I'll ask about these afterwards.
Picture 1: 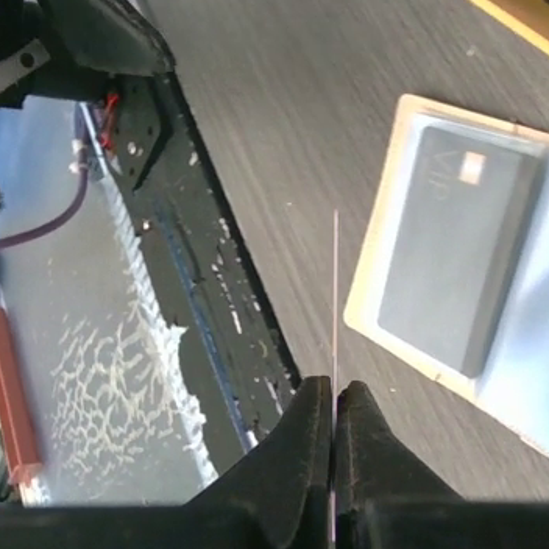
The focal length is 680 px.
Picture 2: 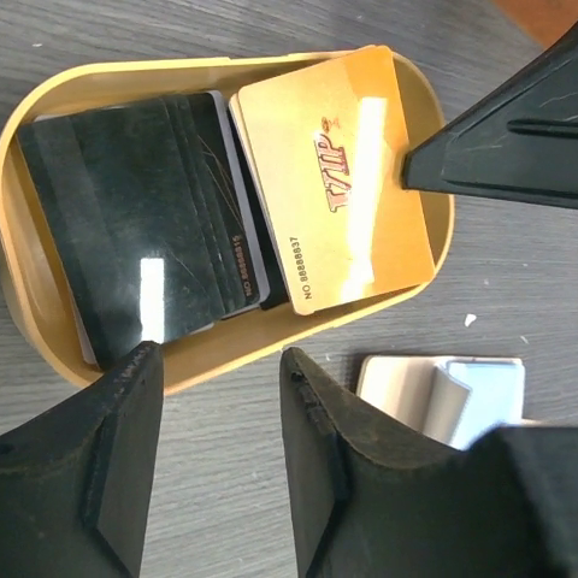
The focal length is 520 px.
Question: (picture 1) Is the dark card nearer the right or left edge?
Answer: Right.

